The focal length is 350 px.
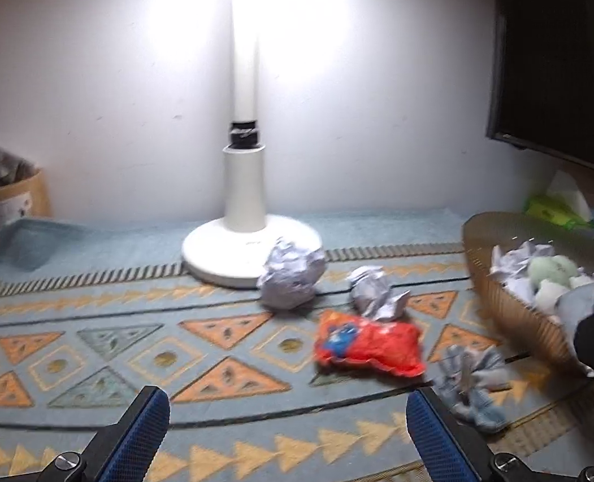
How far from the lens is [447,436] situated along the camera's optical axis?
0.259ft

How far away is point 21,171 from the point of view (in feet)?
1.026

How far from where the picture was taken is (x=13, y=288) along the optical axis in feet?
1.025

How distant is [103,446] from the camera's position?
0.226 ft

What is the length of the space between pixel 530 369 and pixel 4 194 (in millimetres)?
576

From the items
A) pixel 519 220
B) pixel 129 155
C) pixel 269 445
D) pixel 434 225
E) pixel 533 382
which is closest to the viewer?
pixel 269 445

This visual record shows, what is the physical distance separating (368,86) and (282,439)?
427mm

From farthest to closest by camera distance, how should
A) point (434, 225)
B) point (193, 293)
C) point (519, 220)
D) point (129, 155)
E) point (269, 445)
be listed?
point (434, 225), point (129, 155), point (519, 220), point (193, 293), point (269, 445)

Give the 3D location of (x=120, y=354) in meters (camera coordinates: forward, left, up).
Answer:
(0.239, 0.141, -0.086)

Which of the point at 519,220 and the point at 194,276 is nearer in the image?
the point at 194,276

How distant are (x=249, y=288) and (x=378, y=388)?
159mm

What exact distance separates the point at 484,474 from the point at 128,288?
0.339m

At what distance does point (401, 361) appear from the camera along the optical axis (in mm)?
227

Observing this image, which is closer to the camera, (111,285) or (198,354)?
(198,354)

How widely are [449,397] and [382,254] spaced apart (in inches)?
8.68

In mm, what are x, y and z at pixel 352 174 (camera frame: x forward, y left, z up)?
(481, -78, 96)

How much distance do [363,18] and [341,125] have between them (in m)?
0.157

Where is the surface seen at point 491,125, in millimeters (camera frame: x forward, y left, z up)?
(382, -248, 159)

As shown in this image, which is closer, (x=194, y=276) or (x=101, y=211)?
(x=194, y=276)

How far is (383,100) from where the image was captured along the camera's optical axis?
1.463ft

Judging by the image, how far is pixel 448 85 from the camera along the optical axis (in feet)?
1.473

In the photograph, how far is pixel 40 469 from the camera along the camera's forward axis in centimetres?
13.6

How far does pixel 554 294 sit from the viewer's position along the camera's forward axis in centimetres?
22.2
